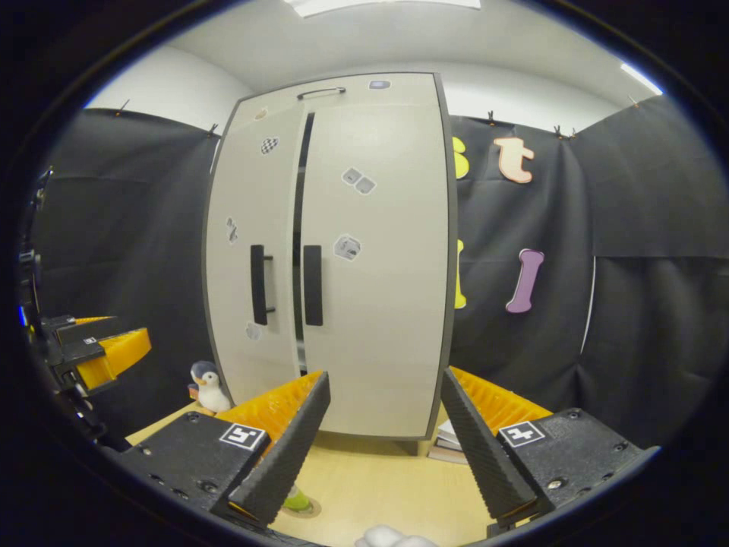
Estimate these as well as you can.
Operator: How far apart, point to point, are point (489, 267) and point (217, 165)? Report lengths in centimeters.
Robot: 96.3
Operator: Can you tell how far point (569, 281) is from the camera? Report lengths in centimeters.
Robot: 74.8
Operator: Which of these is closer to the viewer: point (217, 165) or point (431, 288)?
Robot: point (431, 288)
